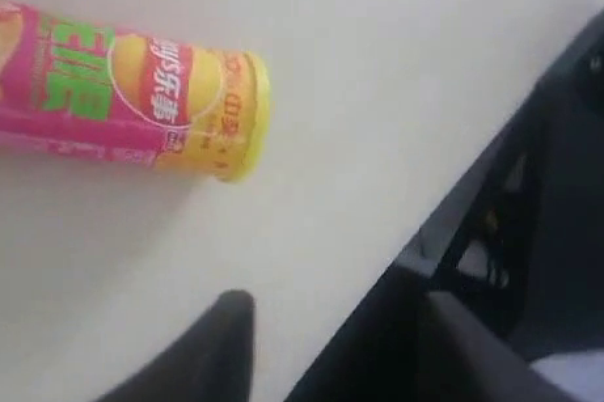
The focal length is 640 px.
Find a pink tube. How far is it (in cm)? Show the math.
Location: (94, 97)
Edges: (87, 156), (107, 28)
Span in pixels = √((107 - 87)² + (156 - 28)²) = 130 px
Physical span ≈ 5.9 cm
Distance = focal length × physical span / span in pixels = 640 × 5.9 / 130 = 29.0 cm
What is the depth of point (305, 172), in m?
0.40
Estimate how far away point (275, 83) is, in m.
0.40
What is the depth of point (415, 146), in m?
0.43
